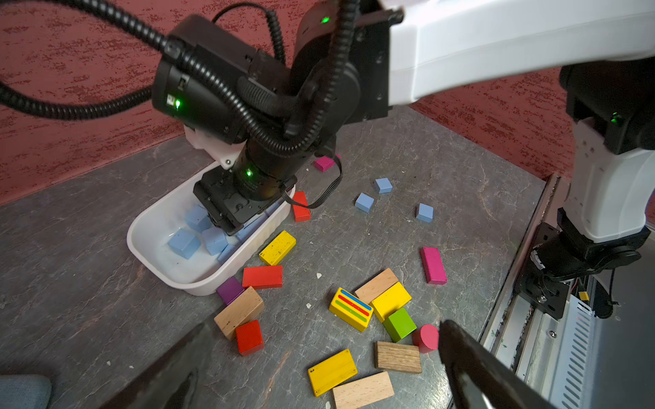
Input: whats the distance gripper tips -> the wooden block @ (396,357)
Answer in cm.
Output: ~27.7 cm
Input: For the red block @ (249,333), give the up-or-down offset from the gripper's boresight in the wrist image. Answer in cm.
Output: down: 18.9 cm
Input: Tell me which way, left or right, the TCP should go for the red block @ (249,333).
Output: left
